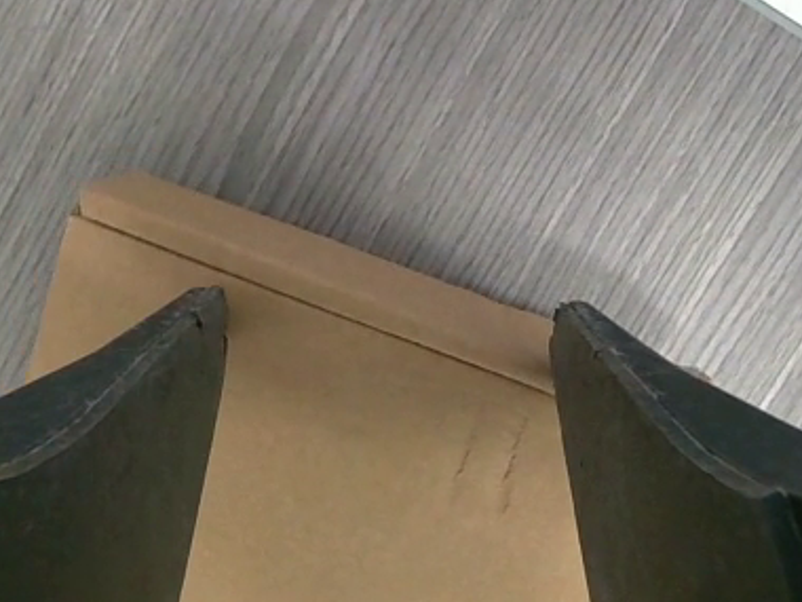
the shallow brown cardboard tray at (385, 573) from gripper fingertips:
52 millimeters
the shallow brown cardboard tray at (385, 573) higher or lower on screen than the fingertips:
lower
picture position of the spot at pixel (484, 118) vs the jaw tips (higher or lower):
higher
